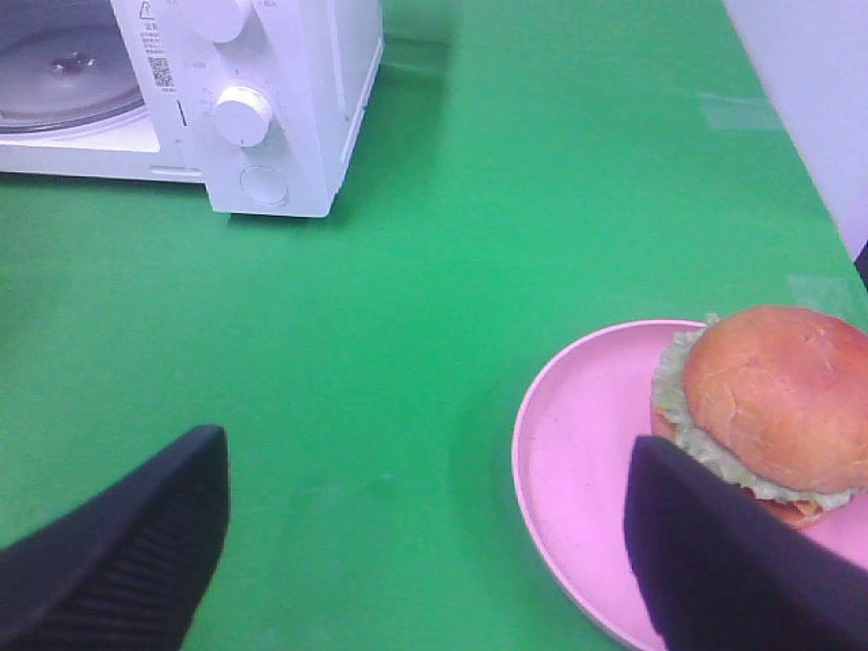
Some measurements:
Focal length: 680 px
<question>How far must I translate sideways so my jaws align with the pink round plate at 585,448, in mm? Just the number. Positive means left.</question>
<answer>-93</answer>
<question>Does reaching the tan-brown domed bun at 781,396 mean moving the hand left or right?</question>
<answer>right</answer>
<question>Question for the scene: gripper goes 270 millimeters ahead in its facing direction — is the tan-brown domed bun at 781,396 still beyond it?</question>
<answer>No</answer>
